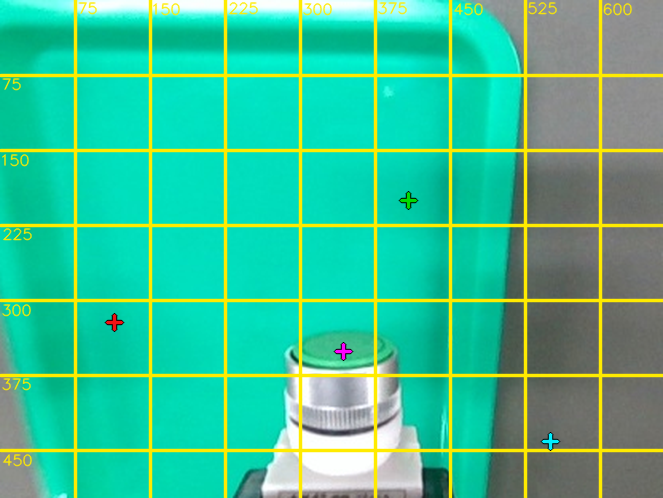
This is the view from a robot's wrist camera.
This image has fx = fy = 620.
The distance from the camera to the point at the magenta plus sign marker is 14 centimeters.
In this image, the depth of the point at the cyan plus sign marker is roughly 36 centimeters.
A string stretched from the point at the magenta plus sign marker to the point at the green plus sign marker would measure 19 centimeters.
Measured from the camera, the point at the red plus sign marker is 37 centimeters away.
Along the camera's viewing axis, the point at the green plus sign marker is 33 centimeters out.
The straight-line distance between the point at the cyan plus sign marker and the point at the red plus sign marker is 27 centimeters.
